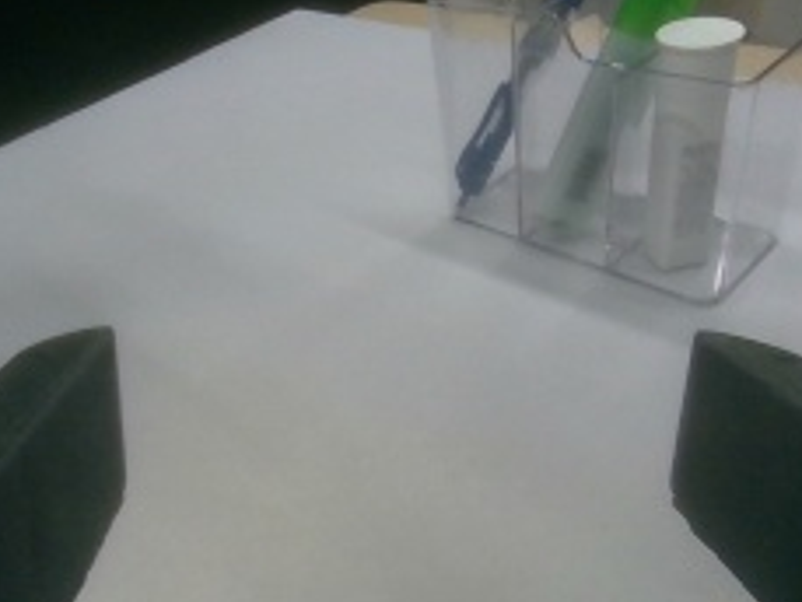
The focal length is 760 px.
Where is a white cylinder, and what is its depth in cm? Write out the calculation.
Pixel: (698, 40)
Endpoints: (685, 265), (701, 17)
Apparent span = √((701 - 685)² + (265 - 17)²) = 249 px
Physical span ≈ 8.4 cm
Depth = focal length × physical span / apparent span = 760 × 8.4 / 249 = 25.6 cm
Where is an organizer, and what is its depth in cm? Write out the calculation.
Pixel: (653, 201)
Endpoints: (443, 119), (800, 138)
Apparent span = √((800 - 443)² + (138 - 119)²) = 358 px
Physical span ≈ 13.2 cm
Depth = focal length × physical span / apparent span = 760 × 13.2 / 358 = 28.0 cm
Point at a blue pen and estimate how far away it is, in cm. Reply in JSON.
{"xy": [481, 152], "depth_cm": 31.9}
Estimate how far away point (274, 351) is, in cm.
30.3
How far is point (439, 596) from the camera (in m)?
0.208
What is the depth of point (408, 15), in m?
0.654
